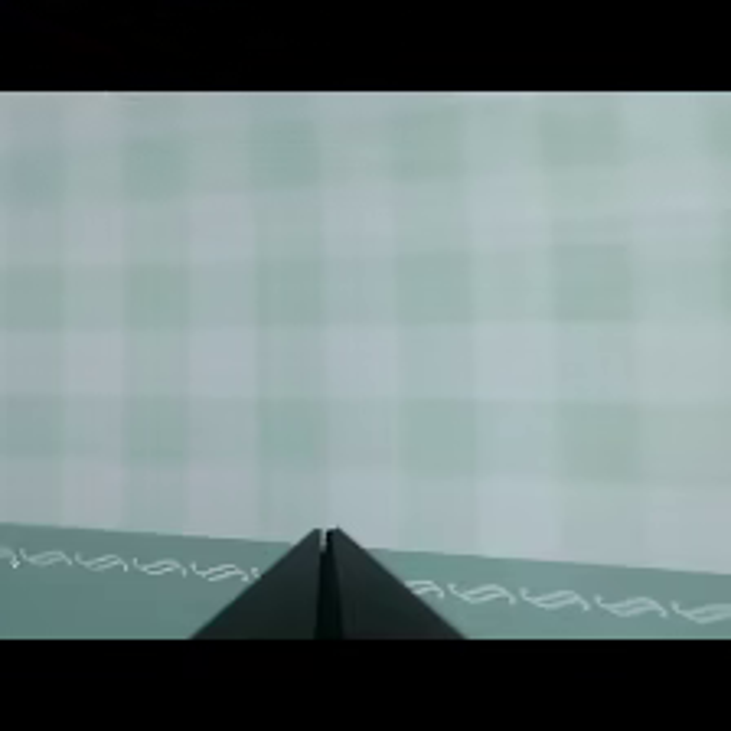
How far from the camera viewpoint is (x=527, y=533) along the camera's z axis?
0.40 metres

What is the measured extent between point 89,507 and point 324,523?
0.15 metres

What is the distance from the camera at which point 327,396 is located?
43.0 centimetres

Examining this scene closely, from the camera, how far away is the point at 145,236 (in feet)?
1.51

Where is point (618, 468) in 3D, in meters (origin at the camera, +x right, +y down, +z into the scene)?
(0.155, 0.032, 0.387)

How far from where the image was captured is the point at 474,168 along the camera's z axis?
414mm

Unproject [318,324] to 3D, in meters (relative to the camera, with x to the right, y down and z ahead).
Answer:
(0.000, -0.047, 0.433)

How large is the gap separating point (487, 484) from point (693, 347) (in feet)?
0.41

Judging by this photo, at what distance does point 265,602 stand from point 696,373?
315 mm

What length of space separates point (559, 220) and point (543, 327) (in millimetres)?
59

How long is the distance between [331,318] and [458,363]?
77mm

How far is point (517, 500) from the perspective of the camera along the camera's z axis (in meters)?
0.40

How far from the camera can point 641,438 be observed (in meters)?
0.39

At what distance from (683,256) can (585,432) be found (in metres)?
0.10

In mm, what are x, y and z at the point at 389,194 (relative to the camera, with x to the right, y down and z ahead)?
(41, -121, 425)

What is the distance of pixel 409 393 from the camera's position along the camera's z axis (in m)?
0.42

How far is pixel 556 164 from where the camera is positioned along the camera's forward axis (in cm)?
40.3

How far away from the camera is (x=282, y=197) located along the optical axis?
1.444 ft
